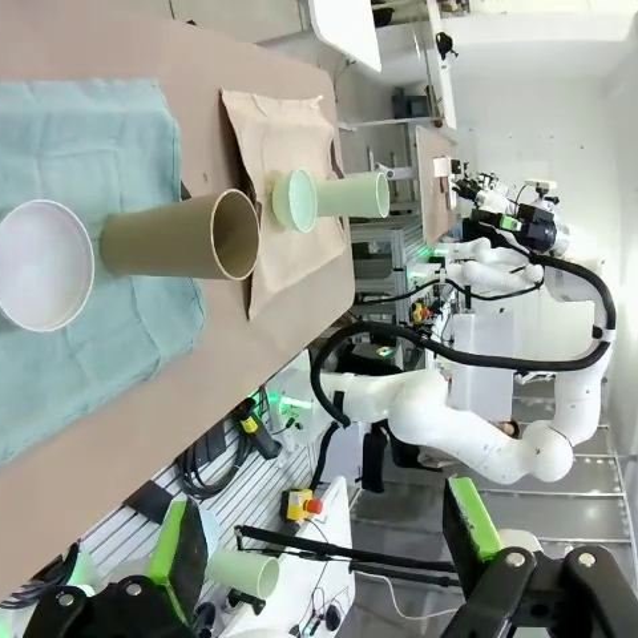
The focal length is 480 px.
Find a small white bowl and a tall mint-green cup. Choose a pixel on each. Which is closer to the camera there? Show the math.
Small white bowl: pixel (40, 259), depth ≈ 42.3 cm
Tall mint-green cup: pixel (356, 196), depth ≈ 86.8 cm
Comparison: 42.3 < 86.8
Closer to the camera: small white bowl
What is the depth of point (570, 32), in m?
3.66
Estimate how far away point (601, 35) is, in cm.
354.7
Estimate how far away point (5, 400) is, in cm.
41.2
